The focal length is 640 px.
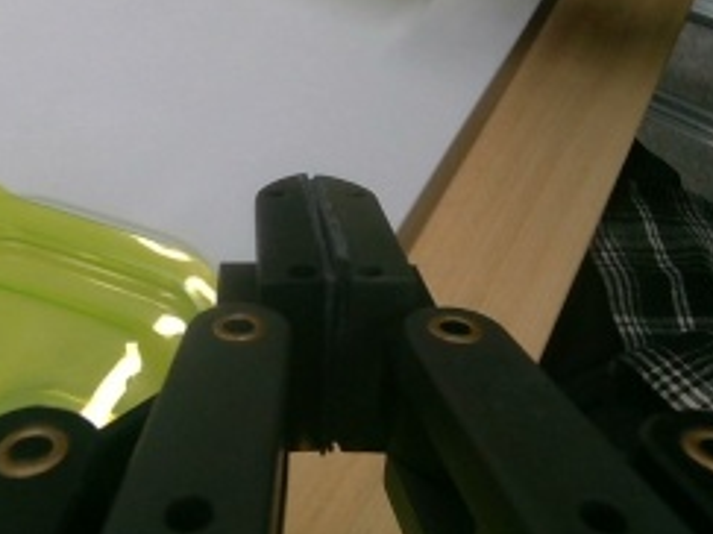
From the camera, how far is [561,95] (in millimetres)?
287

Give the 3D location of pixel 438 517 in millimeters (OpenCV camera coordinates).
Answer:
(9, 29, 76)

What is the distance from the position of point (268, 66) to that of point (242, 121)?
0.033 meters

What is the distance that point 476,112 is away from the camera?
0.869 ft

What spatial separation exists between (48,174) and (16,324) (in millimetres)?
57

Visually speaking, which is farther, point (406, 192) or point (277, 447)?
point (406, 192)

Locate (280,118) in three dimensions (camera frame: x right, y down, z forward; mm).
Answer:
(-30, -57, 241)

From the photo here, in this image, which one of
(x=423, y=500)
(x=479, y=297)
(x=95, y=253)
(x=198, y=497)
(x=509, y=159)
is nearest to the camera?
(x=198, y=497)

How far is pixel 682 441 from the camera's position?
2.65 inches

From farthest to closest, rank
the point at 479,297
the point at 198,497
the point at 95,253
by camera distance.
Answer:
the point at 479,297, the point at 95,253, the point at 198,497

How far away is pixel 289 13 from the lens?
0.901 feet

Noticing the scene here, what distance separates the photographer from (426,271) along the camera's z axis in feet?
0.725

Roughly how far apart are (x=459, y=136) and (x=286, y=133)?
2.69 inches

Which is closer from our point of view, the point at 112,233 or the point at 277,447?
the point at 277,447

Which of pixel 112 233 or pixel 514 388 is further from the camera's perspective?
pixel 112 233

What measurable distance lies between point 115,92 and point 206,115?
0.037m

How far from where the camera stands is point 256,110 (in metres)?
0.241

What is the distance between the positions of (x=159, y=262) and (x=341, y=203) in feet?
0.323

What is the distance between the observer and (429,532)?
0.075 meters

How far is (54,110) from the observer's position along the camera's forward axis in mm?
223

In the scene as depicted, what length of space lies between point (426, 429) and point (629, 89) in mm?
265

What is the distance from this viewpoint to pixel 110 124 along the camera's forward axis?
224 mm

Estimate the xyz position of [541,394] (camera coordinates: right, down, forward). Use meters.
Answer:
(0.019, 0.013, 0.071)
